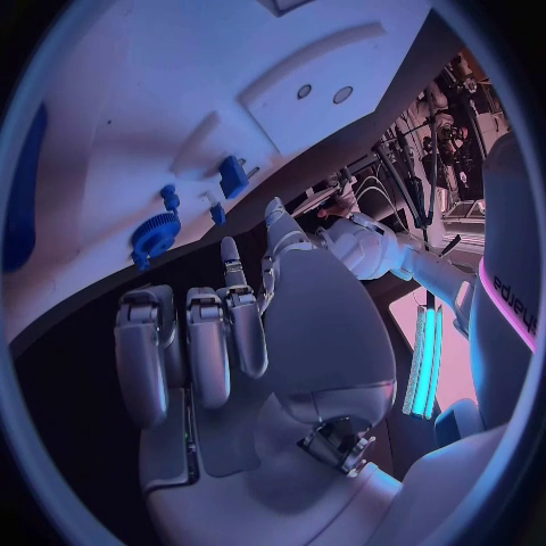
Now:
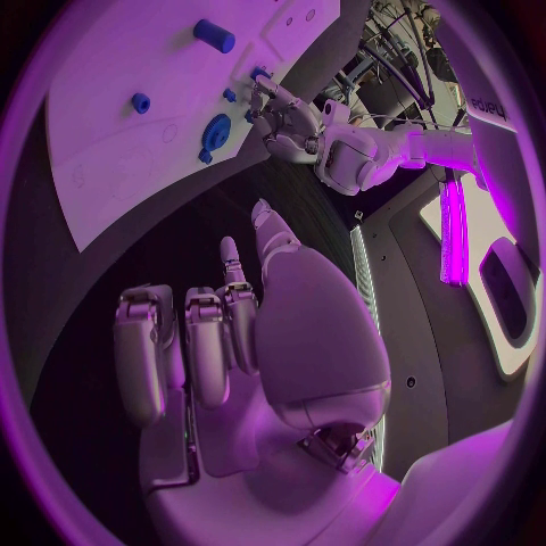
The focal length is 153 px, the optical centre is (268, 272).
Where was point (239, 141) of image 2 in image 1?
[202, 230]
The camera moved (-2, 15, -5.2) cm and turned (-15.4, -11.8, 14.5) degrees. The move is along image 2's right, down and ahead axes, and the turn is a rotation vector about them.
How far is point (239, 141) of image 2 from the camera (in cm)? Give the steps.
In image 1: (202, 230)
Lens distortion: too large to triangulate
Depth by eye ≈ 32.7 cm
